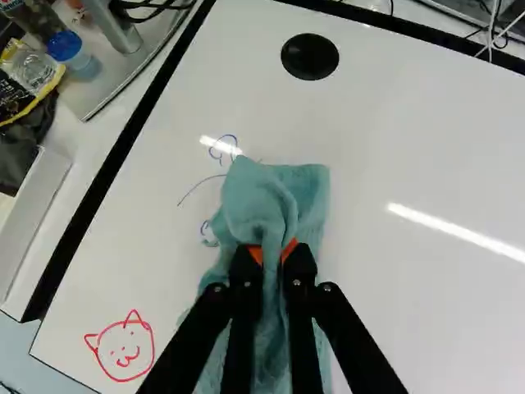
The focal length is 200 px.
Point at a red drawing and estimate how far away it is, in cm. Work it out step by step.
Position in the image: (123, 349)
Endpoints: (98, 363), (152, 334)
Size in the image = √((152 − 98)² + (363 − 334)²) = 61 px
True size ≈ 6.9 cm
Depth = focal length × true size ÷ size in the image = 200 × 6.9 ÷ 61 = 22.6 cm
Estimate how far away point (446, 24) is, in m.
0.305
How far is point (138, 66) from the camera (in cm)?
34.9
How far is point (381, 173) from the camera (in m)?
0.257
